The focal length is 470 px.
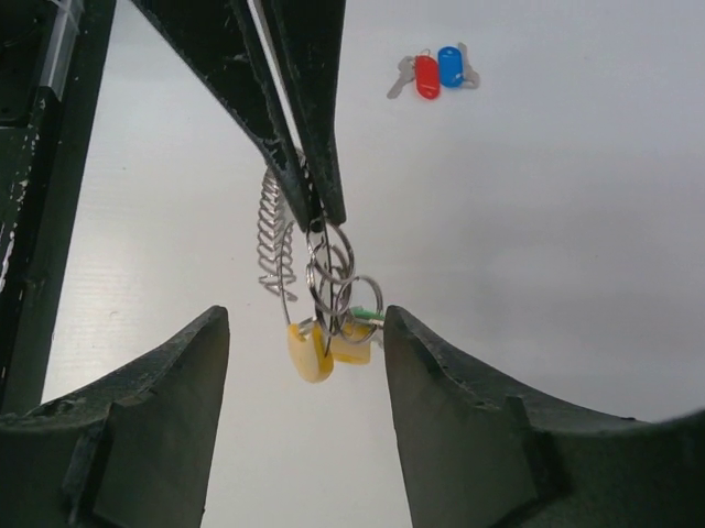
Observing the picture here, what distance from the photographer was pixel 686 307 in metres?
0.385

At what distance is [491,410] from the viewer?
7.5 centimetres

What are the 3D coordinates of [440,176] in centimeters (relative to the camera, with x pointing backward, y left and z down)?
(-39.8, -7.1, -7.2)

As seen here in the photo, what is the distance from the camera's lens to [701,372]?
1.203ft

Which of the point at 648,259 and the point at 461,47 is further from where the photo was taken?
the point at 461,47

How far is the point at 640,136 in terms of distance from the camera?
0.443m

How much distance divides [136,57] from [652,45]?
1.617ft

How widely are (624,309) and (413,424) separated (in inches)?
13.02

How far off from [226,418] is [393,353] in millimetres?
214

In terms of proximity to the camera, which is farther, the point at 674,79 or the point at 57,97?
the point at 674,79

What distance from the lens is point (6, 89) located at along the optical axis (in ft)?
1.185

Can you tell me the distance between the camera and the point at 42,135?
1.187ft

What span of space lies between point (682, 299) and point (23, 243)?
50.4 centimetres

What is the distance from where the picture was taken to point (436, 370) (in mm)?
96

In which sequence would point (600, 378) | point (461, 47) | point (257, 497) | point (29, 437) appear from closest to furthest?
point (29, 437)
point (257, 497)
point (600, 378)
point (461, 47)

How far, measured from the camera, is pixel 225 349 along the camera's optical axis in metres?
0.139

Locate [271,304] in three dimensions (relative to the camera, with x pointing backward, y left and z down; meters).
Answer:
(-0.338, 0.059, 0.029)
